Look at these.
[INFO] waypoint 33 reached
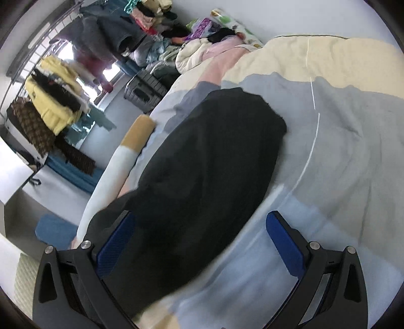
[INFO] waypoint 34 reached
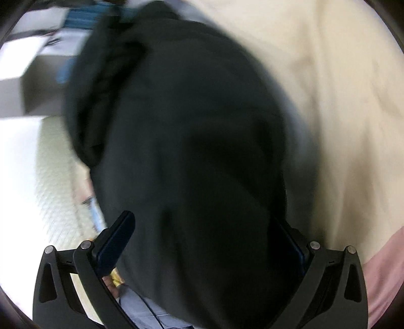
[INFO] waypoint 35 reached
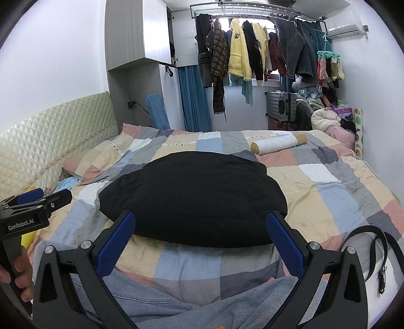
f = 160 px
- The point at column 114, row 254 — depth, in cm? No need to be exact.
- ~7cm
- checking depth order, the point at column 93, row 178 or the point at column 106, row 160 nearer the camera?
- the point at column 93, row 178
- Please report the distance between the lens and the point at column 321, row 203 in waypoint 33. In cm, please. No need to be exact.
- ~10cm
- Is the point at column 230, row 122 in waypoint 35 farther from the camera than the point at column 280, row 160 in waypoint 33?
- yes
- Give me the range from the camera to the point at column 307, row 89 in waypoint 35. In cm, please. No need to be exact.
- ~158cm
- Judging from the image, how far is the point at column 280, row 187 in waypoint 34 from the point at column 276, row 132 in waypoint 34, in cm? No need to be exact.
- ~4cm
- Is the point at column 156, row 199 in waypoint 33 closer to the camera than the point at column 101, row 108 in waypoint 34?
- yes
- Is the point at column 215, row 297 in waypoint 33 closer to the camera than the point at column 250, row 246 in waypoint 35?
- yes
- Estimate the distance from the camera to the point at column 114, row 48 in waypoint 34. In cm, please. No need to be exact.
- ~15cm
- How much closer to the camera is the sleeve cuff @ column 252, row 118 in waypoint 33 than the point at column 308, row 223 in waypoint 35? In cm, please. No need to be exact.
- 22cm
